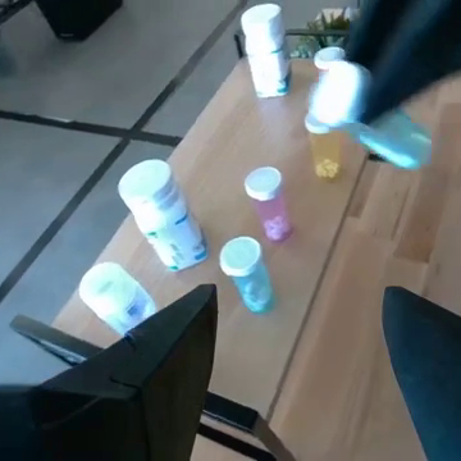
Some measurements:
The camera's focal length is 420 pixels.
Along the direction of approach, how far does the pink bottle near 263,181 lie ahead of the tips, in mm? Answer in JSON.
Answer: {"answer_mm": 200}
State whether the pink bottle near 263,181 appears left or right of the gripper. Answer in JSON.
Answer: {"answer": "left"}
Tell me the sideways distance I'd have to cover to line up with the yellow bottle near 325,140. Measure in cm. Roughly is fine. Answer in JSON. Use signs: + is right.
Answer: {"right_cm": 3}
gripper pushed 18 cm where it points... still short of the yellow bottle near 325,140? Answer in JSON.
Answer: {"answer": true}
